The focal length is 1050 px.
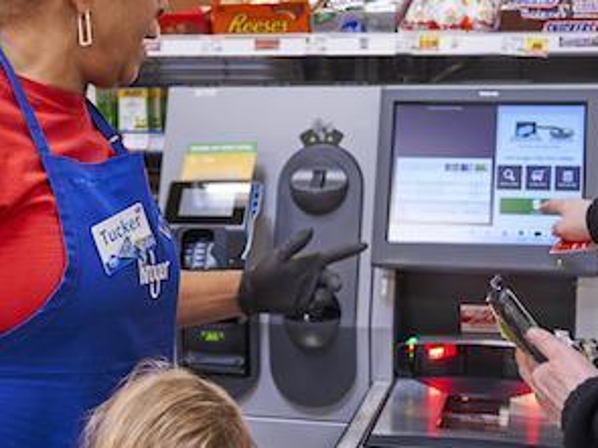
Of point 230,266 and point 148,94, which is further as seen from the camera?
point 148,94

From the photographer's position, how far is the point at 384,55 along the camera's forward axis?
252 cm

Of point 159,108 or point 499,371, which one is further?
point 159,108

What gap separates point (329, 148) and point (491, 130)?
0.33 metres

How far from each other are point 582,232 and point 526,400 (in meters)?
0.37

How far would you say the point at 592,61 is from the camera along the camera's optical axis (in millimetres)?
2546

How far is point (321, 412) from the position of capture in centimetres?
209

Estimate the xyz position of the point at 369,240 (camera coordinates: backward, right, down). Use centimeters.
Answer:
(-208, 14, 3)

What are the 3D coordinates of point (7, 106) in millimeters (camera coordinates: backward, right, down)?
(-1435, -389, -157)

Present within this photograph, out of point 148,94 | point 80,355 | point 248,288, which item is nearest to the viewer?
point 80,355

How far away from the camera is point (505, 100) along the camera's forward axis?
6.85 ft

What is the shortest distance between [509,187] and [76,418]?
98cm

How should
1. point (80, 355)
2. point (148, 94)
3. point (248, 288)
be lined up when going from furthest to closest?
point (148, 94), point (248, 288), point (80, 355)

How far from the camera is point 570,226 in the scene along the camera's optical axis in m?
1.78

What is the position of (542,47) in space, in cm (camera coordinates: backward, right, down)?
(-218, 51, -37)

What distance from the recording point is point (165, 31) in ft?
8.16

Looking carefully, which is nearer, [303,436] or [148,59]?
[303,436]

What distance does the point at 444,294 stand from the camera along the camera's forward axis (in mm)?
2129

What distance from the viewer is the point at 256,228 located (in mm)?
2159

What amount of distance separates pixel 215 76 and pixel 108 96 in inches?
11.9

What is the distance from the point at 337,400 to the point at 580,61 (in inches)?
42.7

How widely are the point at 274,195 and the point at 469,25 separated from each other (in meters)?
0.57

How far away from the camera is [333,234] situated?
2.11 metres
